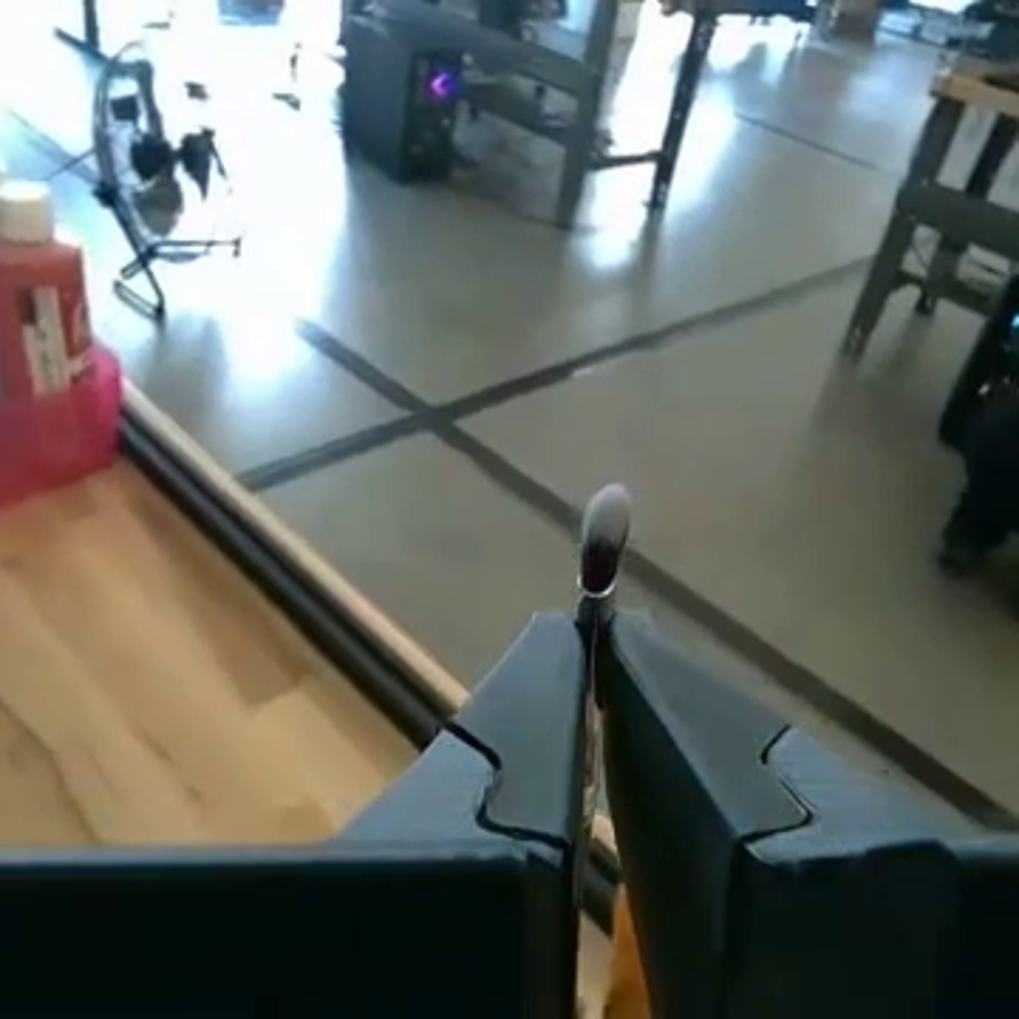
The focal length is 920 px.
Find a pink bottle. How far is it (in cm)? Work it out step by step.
Pixel: (32, 267)
Edge pixels: (21, 181), (46, 392)
Span in the image = √((46 − 21)² + (392 − 181)²) = 212 px
Actual span ≈ 10.8 cm
Distance from the camera = focal length × actual span ÷ span in the image = 920 × 10.8 ÷ 212 = 46.9 cm
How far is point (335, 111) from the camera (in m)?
3.763
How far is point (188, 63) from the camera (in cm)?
423.1
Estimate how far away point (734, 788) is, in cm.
6.5
